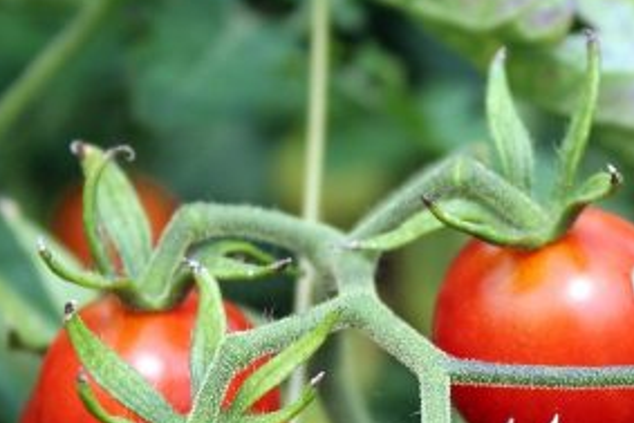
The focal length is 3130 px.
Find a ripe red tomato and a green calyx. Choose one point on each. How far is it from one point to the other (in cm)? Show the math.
Ripe red tomato: pixel (567, 327), depth ≈ 34.0 cm
Green calyx: pixel (207, 383), depth ≈ 31.4 cm
Difference in the image plane ≈ 3.8 cm
Depth difference = 34.0 − 31.4 = 2.6 cm
Total distance = √(difference in the image plane² + depth difference²) = √(3.8² + 2.6²) = 4.6 cm
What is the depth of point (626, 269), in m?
0.344
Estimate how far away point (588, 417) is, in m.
0.341
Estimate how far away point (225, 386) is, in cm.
31.6
